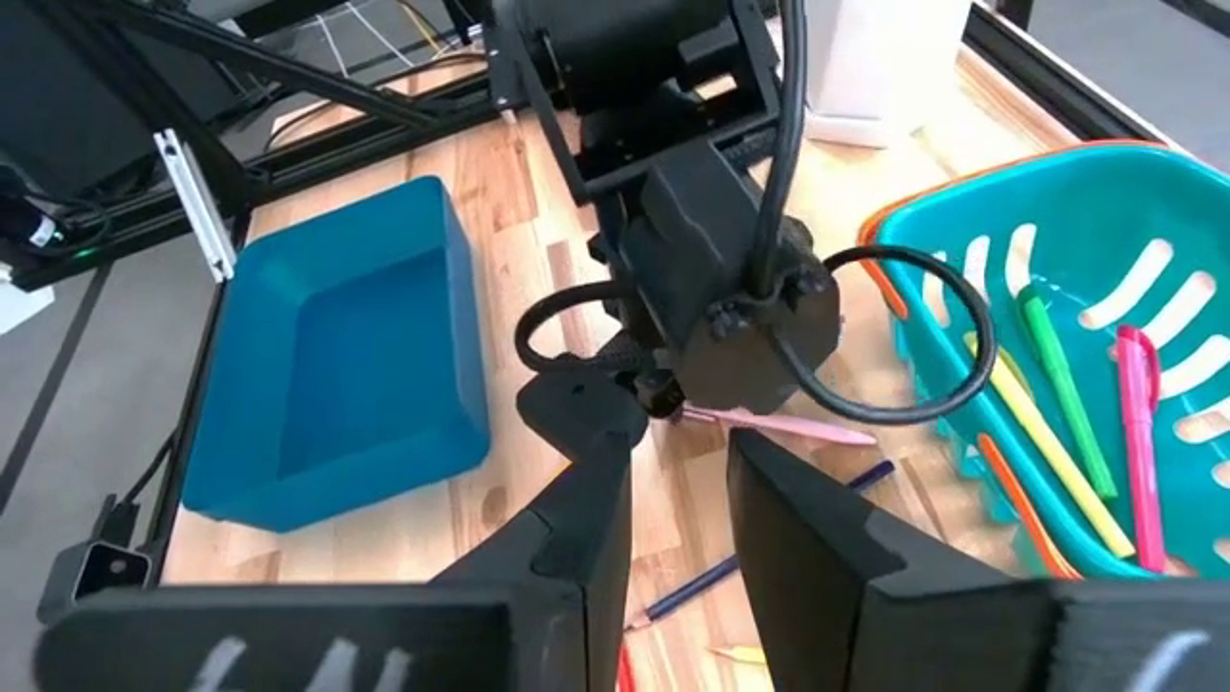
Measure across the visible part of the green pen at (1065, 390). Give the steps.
Actual size ≈ 13.2 cm
Endpoints: (1023, 289), (1110, 498)
Size in pixels = √((1110 - 1023)² + (498 - 289)²) = 226 px
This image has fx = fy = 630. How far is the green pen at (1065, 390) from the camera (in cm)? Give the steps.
Depth = focal length × actual size / size in pixels = 630 × 13.2 / 226 = 36.8 cm
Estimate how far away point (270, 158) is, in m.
0.710
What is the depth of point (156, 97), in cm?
58.7
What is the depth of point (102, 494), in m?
1.678
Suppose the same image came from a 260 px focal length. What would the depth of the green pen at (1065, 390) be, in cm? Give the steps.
Depth = focal length × actual size / size in pixels = 260 × 13.2 / 226 = 15.2 cm
